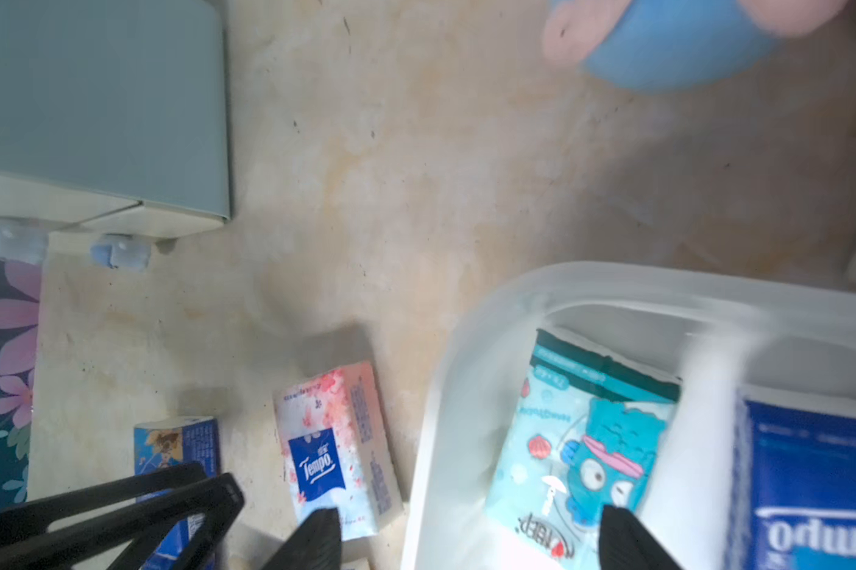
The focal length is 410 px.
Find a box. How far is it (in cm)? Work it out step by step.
Pixel: (331, 432)
Edges: (284, 466), (387, 444)
Span in the image = √((387 − 284)² + (466 − 444)²) = 105 px
Real span ≈ 5.3 cm
Distance = focal length × real span ÷ span in the image = 410 × 5.3 ÷ 105 = 20.7 cm
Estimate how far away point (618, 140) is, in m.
0.166
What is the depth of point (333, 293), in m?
0.230
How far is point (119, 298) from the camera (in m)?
0.326
